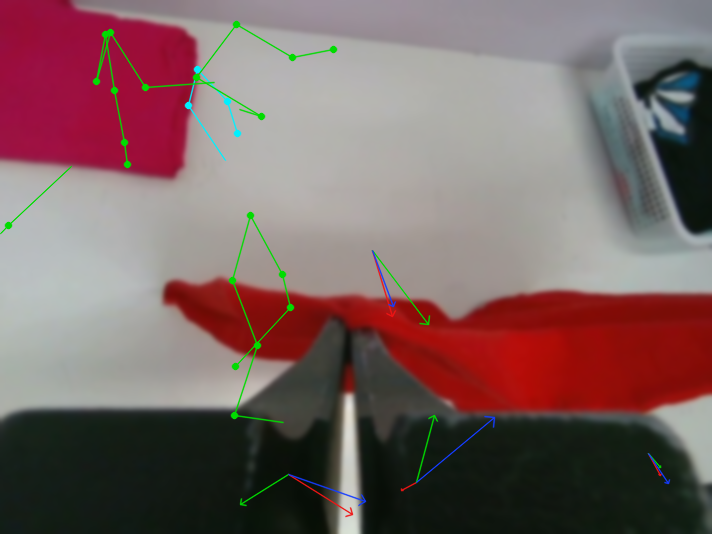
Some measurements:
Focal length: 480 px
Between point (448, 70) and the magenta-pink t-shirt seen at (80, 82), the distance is 53 cm.
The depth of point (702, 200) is 70 cm.
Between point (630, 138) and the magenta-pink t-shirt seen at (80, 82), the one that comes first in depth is the magenta-pink t-shirt seen at (80, 82).
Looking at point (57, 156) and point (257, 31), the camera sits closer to point (57, 156).
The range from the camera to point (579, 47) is 79 cm.
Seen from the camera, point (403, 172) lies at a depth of 69 cm.
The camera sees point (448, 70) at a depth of 76 cm.
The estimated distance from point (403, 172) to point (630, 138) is 36 cm.
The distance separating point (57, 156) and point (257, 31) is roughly 33 cm.
